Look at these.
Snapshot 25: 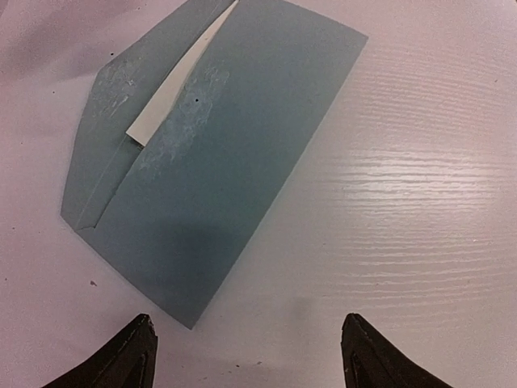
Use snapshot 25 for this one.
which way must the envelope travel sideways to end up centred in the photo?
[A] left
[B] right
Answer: [B]
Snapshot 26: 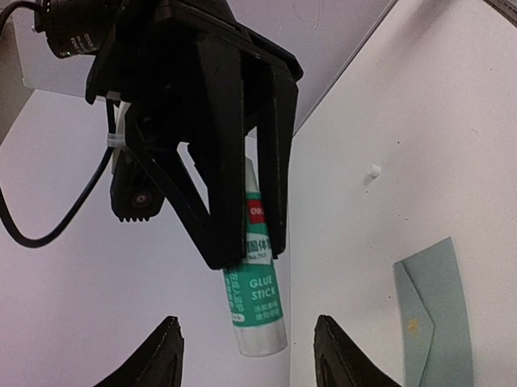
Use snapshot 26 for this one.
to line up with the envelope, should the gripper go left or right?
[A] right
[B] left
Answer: [A]
